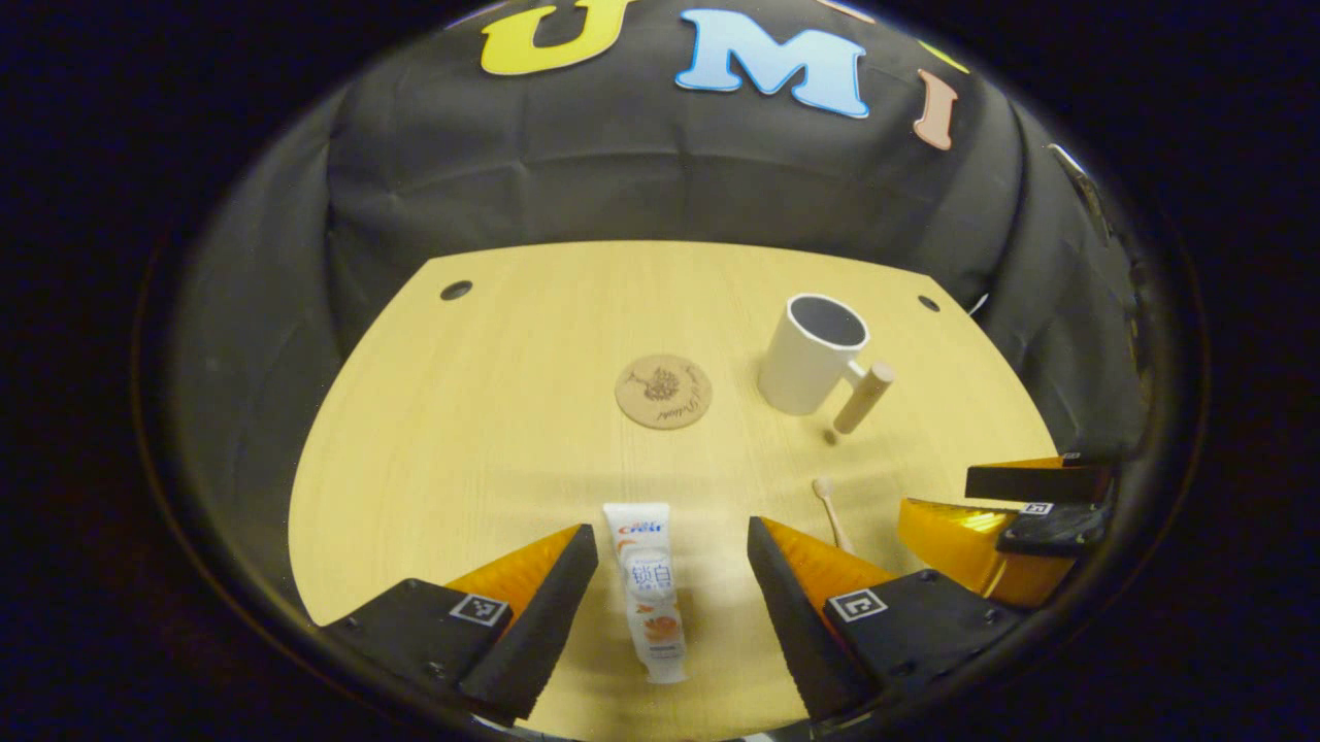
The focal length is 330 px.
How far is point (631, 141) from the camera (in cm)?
43.2
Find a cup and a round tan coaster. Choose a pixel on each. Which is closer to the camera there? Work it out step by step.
Cup: at (813, 372), depth ≈ 25.7 cm
Round tan coaster: at (662, 390), depth ≈ 30.5 cm
Comparison: 25.7 < 30.5
Closer: cup
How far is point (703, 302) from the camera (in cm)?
40.6
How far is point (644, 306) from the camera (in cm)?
38.9
